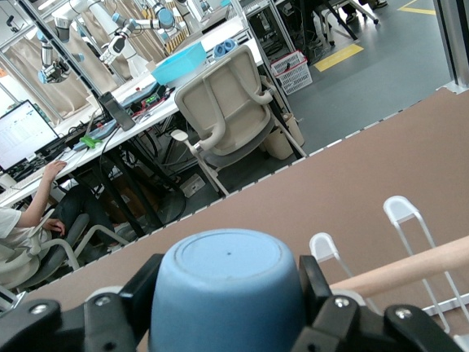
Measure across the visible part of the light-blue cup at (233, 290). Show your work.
Physical size ≈ 5.6 cm
Opposite edges: (155, 290), (300, 290)
Size in the image = 300 - 155 = 145 px
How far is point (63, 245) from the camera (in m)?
1.763
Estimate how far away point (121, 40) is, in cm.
267.1
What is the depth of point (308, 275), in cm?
13.6
